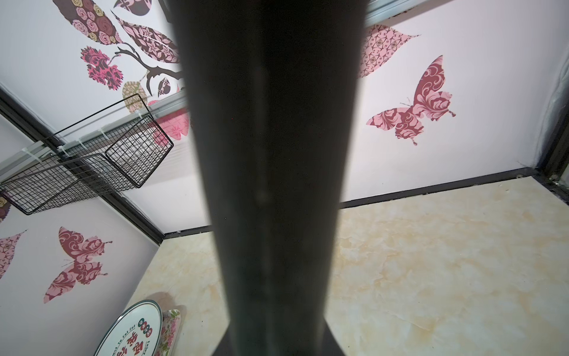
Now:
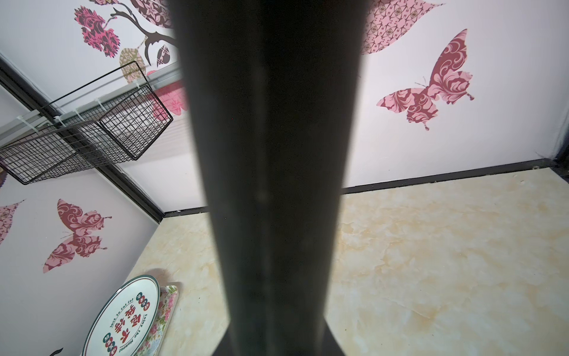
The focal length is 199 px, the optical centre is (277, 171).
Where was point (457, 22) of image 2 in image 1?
[433, 50]
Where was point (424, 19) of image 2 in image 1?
[403, 48]
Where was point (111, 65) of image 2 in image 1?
[114, 97]
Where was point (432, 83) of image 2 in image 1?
[416, 102]
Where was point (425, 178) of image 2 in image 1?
[417, 190]
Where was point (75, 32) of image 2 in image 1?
[78, 67]
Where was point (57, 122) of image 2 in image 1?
[60, 152]
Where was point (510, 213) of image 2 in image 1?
[498, 222]
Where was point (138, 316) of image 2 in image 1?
[140, 343]
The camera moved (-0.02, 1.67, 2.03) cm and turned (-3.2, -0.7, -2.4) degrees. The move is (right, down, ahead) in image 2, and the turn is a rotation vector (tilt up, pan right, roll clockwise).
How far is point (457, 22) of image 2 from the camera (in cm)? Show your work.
In image 1: (433, 50)
Lens distortion: small, but non-square pixels can throw off triangulation
Depth: about 35.3 cm
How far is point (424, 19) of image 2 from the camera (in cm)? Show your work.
In image 1: (403, 48)
Lens distortion: small, but non-square pixels can throw off triangulation
Depth: about 35.5 cm
